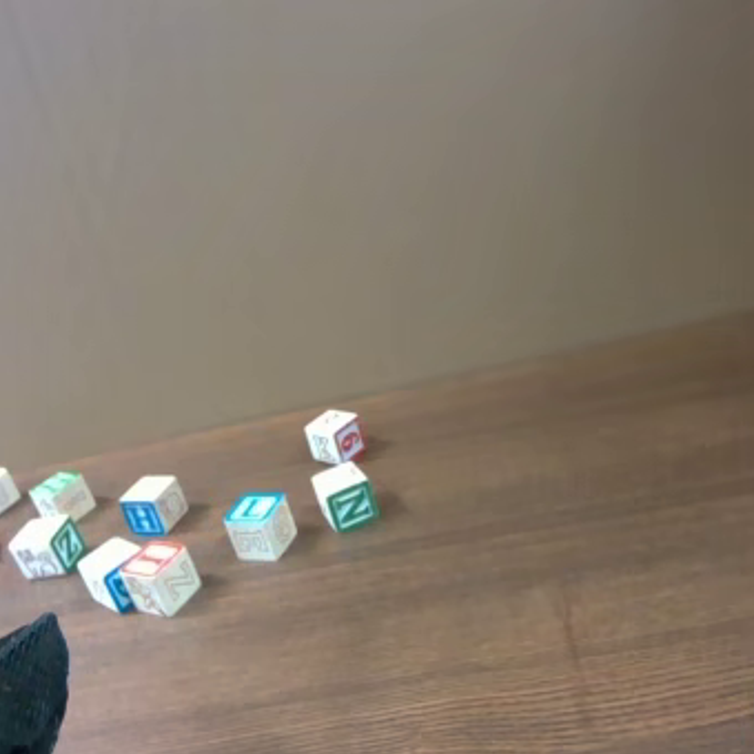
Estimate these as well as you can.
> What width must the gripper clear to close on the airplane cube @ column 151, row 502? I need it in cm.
That'd be about 4.3 centimeters.
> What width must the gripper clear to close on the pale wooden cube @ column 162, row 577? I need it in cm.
That'd be about 3.9 centimeters.
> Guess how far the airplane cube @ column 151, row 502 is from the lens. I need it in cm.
48.8 centimeters, roughly.
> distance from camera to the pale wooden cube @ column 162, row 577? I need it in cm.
Maybe 41.1 centimeters.
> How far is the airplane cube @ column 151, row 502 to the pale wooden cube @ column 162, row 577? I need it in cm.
About 9.0 centimeters, straight-line.
